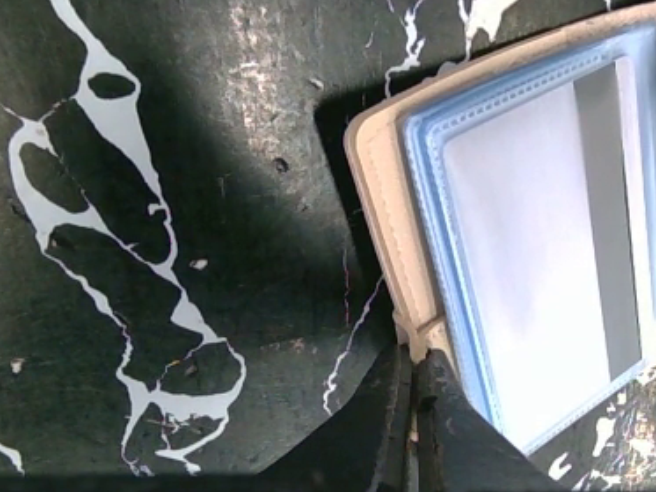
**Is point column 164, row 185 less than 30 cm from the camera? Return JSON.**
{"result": true}

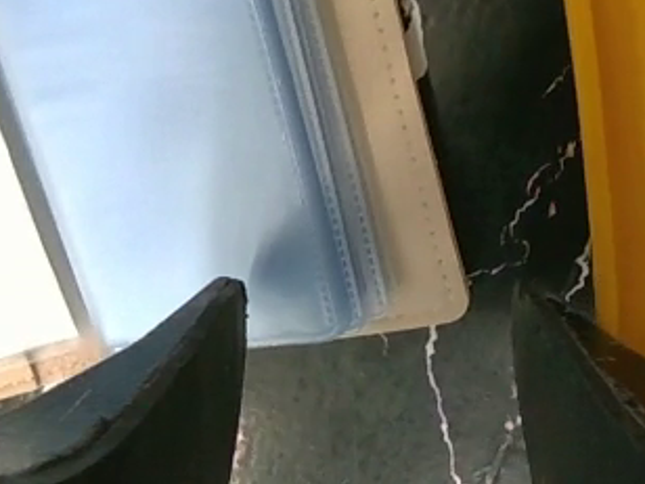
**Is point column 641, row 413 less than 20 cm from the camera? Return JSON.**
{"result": true}

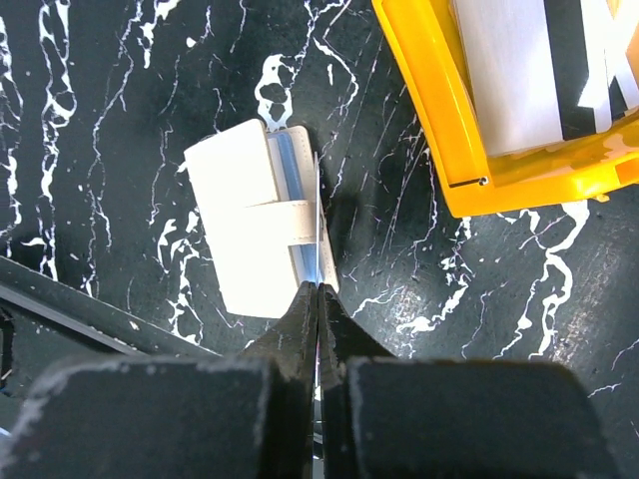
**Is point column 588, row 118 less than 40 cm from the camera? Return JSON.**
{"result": true}

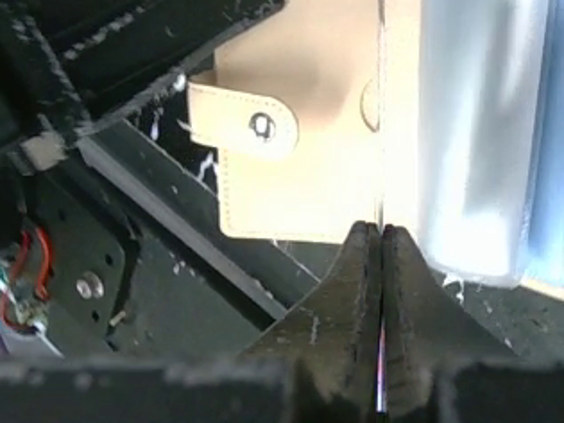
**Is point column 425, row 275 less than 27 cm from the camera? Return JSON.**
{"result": true}

